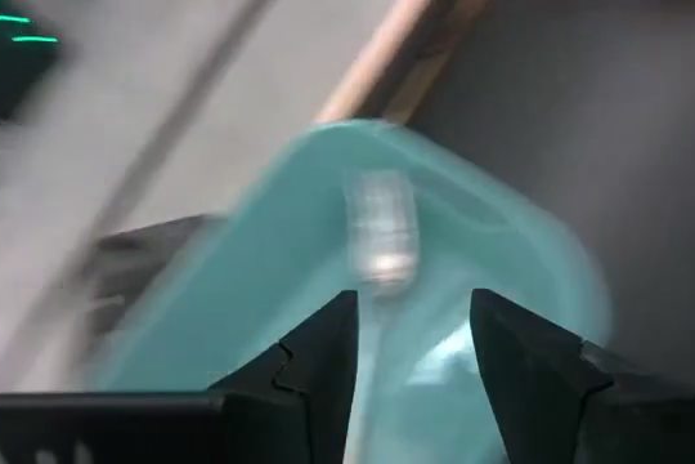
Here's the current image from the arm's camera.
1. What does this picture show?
A blurry close view shows two black gripper fingers over a teal container with a fork inside it.
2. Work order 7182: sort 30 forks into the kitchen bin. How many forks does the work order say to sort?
The work order says to sort 30 forks.
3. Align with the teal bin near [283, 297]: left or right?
Left
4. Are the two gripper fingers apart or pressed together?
The gripper fingers are apart, with a gap between them.
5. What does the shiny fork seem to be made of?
Silvery metal, at least at its head
